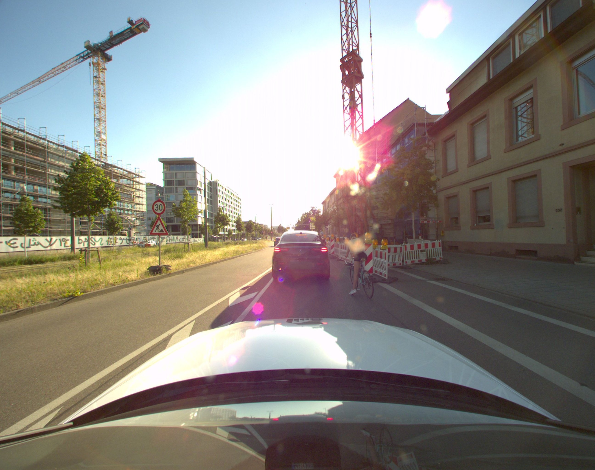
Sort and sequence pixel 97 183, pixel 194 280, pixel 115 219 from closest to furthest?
1. pixel 194 280
2. pixel 97 183
3. pixel 115 219

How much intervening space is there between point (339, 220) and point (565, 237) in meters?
23.1

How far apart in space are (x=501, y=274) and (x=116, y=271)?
1436cm

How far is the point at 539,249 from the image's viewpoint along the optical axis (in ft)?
30.4

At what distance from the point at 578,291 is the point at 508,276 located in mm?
1917

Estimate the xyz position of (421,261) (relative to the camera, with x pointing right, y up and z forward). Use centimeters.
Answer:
(566, -129, 1051)

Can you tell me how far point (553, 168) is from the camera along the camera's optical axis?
868cm

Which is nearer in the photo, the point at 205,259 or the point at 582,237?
the point at 582,237

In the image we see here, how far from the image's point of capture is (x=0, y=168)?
40829mm

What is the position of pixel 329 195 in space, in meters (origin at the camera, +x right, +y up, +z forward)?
(7.50, 9.96, 59.16)

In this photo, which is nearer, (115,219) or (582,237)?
(582,237)

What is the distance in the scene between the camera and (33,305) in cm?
461

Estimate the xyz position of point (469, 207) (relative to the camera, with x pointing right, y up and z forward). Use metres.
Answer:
(9.72, 1.49, 12.93)

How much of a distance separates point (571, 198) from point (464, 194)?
5123 millimetres

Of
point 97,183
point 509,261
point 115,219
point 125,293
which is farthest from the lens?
point 115,219

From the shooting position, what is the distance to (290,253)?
23.5 ft

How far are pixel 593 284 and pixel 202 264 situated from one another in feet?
44.0

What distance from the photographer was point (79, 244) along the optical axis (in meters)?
39.9

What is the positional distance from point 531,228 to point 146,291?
1471 centimetres

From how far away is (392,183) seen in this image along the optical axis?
12258mm

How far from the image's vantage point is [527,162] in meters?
9.61

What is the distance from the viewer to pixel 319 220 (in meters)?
44.1

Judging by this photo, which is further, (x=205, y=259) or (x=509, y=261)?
(x=205, y=259)
